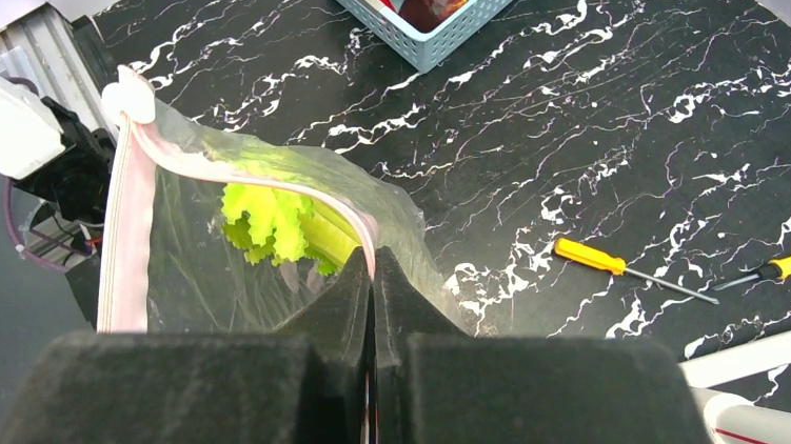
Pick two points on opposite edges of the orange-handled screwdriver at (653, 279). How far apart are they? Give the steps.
Actual size ≈ 16.6 cm
Endpoints: (555, 244), (718, 302)
Apparent size = √((718 - 555)² + (302 - 244)²) = 173 px
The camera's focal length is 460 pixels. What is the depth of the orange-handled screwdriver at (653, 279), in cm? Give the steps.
Distance from the camera = focal length · actual size / apparent size = 460 · 16.6 / 173 = 44.1 cm
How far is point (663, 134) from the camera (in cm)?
50.8
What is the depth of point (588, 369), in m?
0.032
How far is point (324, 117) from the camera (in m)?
0.546
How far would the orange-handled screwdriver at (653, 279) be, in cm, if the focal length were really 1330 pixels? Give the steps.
Distance from the camera = focal length · actual size / apparent size = 1330 · 16.6 / 173 = 127.6 cm
